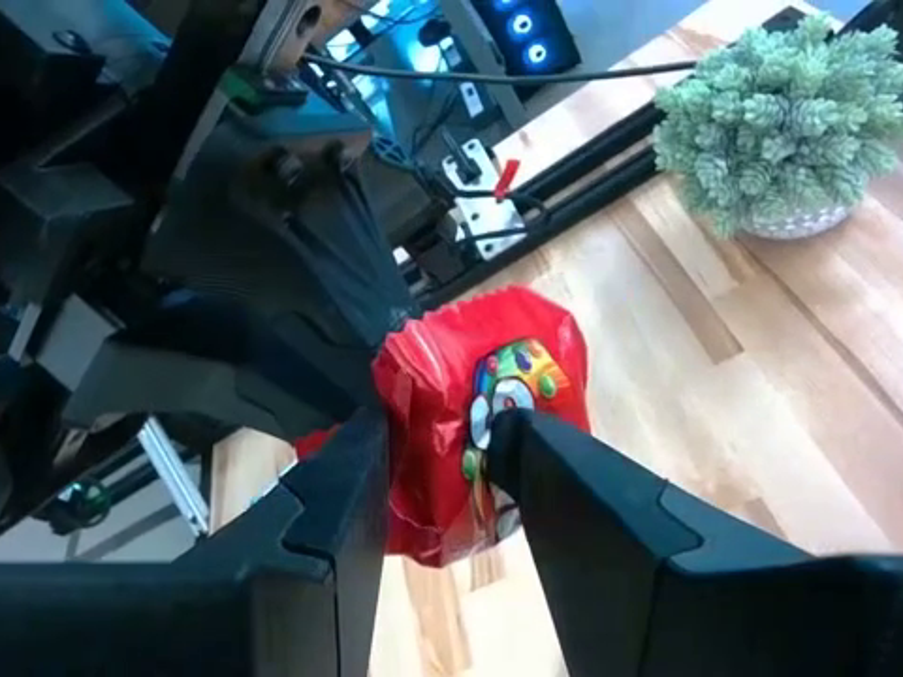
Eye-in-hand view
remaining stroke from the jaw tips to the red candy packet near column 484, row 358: 8 mm.
